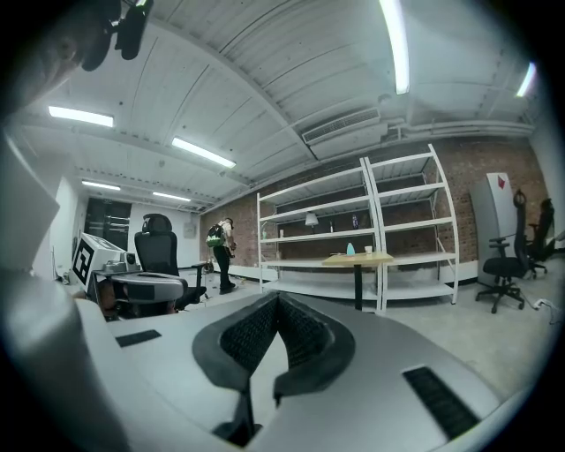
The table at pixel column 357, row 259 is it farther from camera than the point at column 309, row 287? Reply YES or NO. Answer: NO
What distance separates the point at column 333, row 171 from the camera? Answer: 2.48 m
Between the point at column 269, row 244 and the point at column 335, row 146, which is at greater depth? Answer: the point at column 269, row 244
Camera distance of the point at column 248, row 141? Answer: 2.24 m
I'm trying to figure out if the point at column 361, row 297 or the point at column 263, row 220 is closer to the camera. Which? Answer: the point at column 361, row 297
